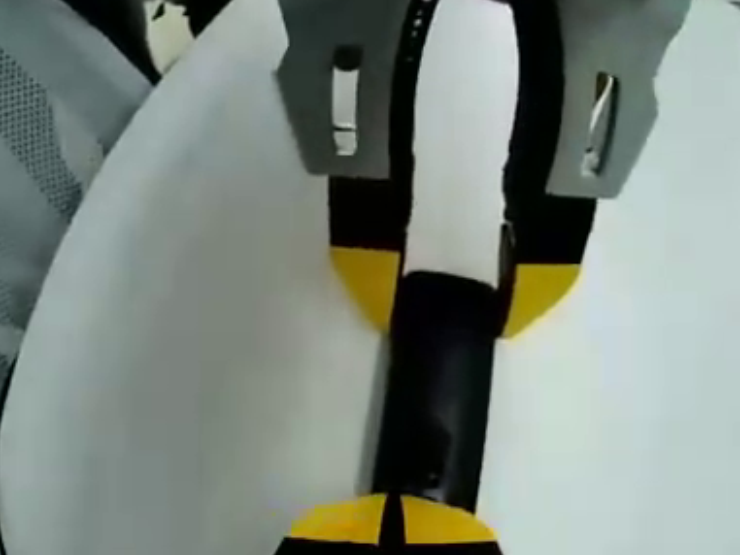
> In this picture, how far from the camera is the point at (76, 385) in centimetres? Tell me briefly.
14.8 centimetres.
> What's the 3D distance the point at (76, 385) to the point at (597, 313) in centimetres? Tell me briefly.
About 23.7 centimetres, straight-line.
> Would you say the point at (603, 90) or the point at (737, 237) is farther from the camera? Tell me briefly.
Farther: the point at (737, 237)
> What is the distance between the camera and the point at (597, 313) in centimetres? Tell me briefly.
Maybe 16.0 centimetres.
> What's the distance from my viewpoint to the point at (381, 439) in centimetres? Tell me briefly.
Maybe 13.1 centimetres.
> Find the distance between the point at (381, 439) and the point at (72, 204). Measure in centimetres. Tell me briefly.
roughly 21.5 centimetres
